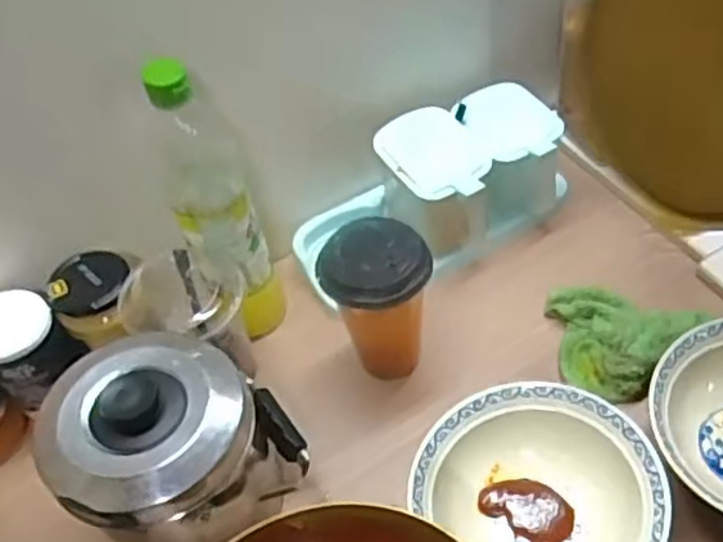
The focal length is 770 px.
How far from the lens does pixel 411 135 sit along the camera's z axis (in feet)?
2.447

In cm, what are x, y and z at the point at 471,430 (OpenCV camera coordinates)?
(8.9, 12.8, 60.4)

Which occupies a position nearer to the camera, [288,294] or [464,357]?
[464,357]

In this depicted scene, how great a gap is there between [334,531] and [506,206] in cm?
44.3

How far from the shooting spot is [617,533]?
574 millimetres

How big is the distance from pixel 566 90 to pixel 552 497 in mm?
438

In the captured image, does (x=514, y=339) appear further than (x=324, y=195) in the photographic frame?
No

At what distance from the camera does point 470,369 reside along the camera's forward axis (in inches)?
27.82

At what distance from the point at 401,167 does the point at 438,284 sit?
0.379 ft

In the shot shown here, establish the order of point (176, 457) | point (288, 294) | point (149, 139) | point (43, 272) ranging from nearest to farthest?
point (176, 457)
point (149, 139)
point (43, 272)
point (288, 294)

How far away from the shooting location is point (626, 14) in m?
0.567

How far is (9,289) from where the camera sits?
0.691 metres

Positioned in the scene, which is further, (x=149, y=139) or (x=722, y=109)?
(x=149, y=139)

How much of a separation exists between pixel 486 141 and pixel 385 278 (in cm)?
22.1

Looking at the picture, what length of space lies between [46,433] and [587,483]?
0.395 m

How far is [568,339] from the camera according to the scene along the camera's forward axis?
70.0 centimetres

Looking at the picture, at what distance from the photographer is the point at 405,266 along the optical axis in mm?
602

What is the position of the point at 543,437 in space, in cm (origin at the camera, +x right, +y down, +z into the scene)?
(14.6, 13.3, 59.5)

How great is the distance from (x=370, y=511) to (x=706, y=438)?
1.083 feet

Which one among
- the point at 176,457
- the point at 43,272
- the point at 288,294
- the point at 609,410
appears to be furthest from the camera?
the point at 288,294

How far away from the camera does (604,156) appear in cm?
68.8

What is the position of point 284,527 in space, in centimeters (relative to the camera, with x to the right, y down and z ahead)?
(-4.2, 14.4, 43.1)

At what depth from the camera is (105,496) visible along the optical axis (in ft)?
1.681
